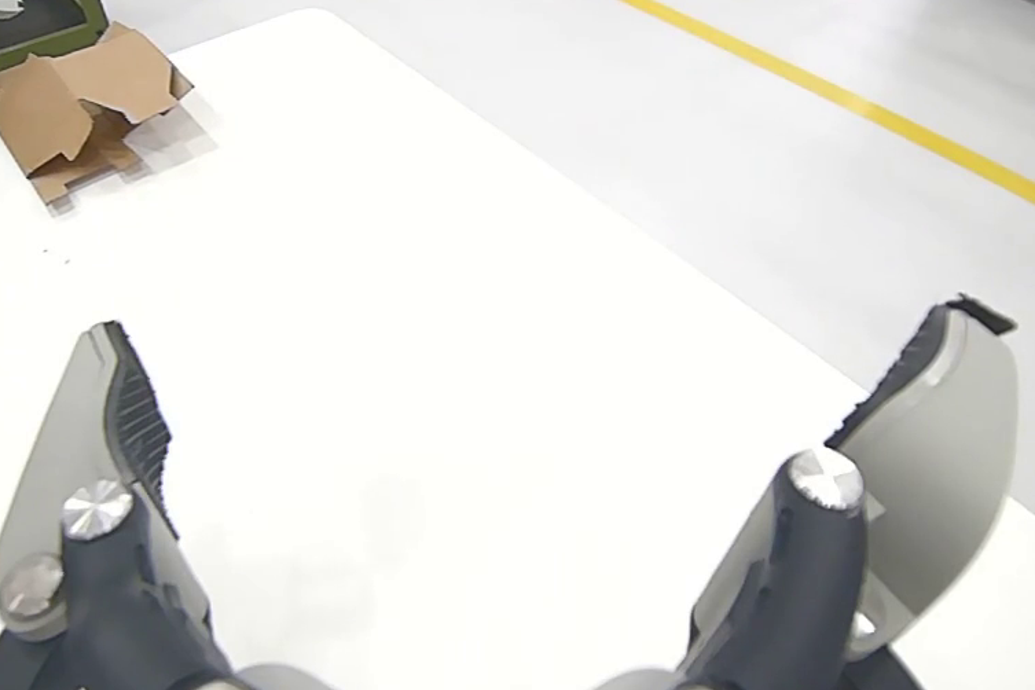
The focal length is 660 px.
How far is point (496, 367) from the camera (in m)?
0.418
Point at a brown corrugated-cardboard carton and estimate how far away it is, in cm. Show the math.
Location: (66, 112)
Opposite edges: (5, 145), (174, 68)
Size in the image = √((174 − 5)² + (145 − 68)²) = 186 px
True size ≈ 14.5 cm
Distance = focal length × true size ÷ size in the image = 660 × 14.5 ÷ 186 = 51.5 cm
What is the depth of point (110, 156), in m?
0.541
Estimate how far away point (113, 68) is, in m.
0.541
